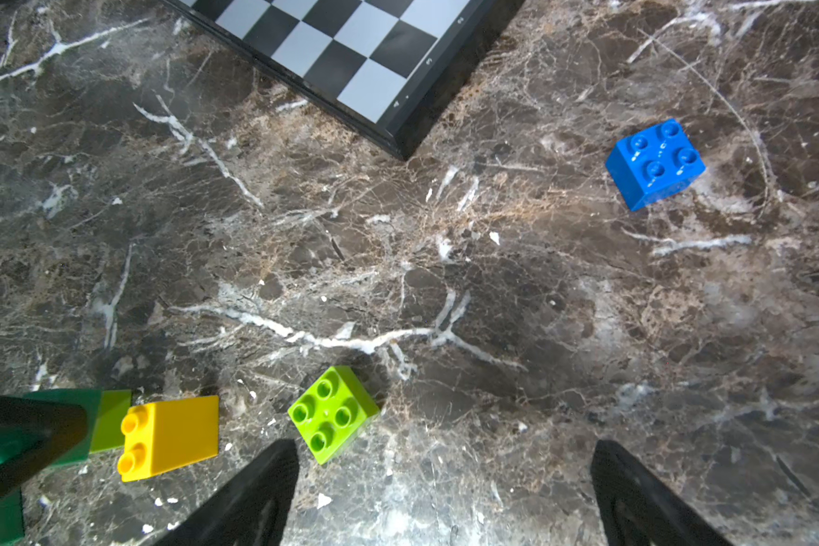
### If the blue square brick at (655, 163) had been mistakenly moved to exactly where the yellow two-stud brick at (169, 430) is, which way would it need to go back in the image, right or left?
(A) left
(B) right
B

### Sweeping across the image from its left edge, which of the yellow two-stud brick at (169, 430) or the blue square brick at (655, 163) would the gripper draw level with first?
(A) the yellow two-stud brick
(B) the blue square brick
A

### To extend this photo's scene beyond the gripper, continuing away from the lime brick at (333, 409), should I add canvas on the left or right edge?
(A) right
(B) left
A

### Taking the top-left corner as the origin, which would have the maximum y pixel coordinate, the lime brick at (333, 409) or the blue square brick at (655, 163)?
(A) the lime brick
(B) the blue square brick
A

